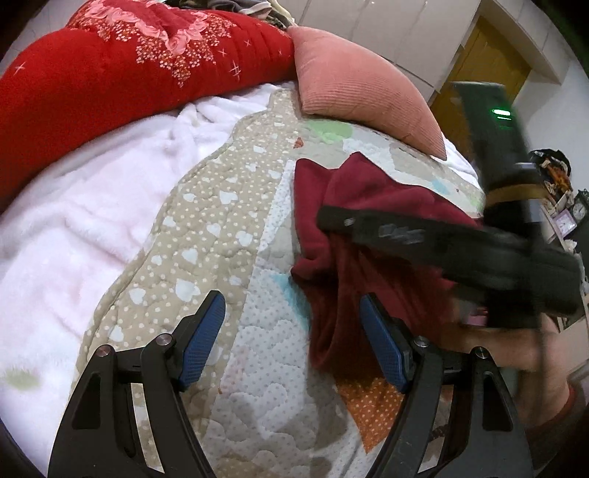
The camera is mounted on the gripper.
How far is point 133,256 from where the picture was taken? [centimetres]
=> 13.7 cm.
How far does the camera sit from point 229,68? [centimetres]
=> 29.8 cm.
delta depth point 148,267 vs point 194,373? [centimetres]
=> 6.7 cm.
Point 270,72 closer than 80 cm to the lens? Answer yes or no.
=> Yes.
